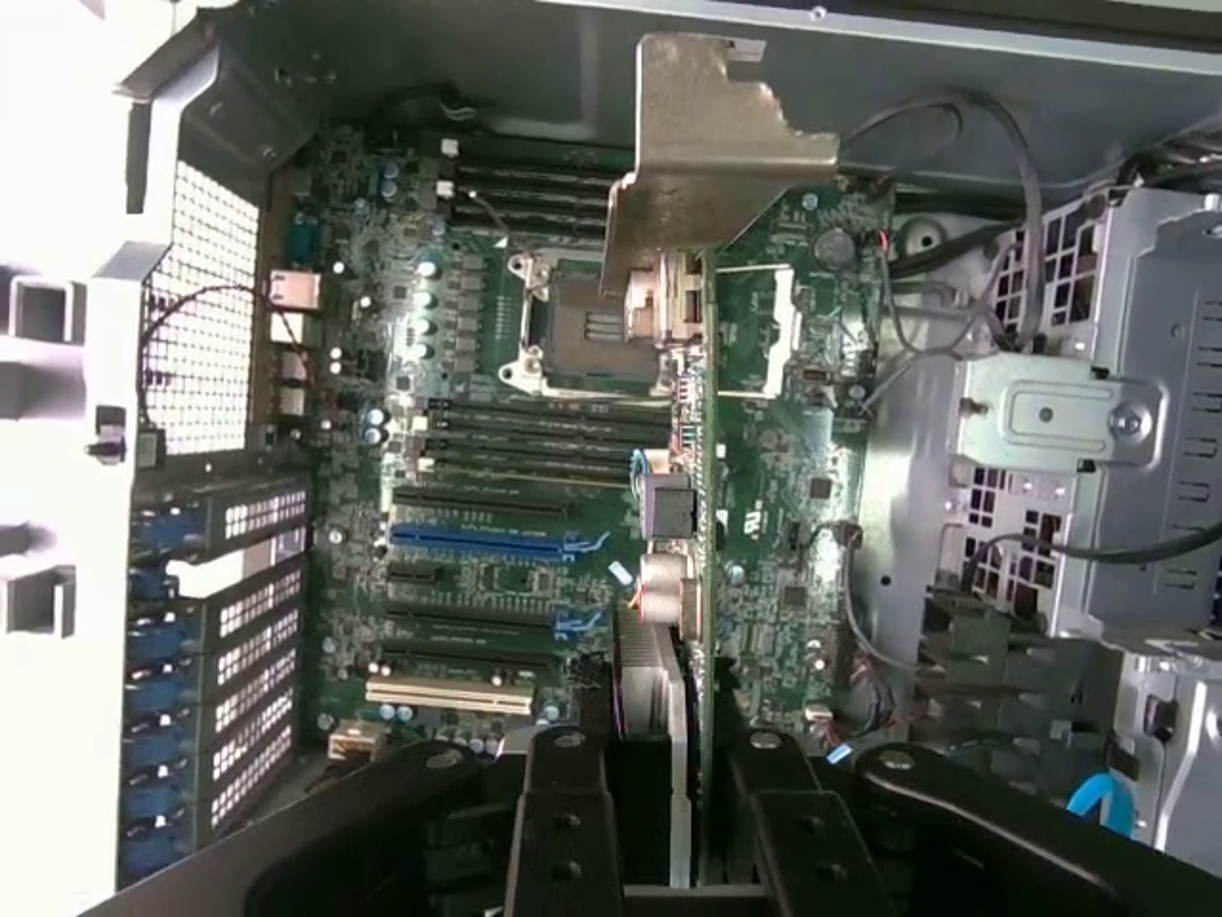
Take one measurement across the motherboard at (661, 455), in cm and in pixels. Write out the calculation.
Actual span ≈ 28.8 cm
Endpoints: (310, 436), (859, 467)
Span in pixels = √((859 − 310)² + (467 − 436)²) = 550 px
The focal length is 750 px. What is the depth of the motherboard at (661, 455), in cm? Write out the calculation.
Depth = focal length × actual span / span in pixels = 750 × 28.8 / 550 = 39.3 cm
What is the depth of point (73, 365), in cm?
40.1
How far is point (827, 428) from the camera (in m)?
0.394
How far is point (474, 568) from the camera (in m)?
0.397
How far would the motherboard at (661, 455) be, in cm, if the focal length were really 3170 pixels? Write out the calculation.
Depth = focal length × actual span / span in pixels = 3170 × 28.8 / 550 = 166.0 cm
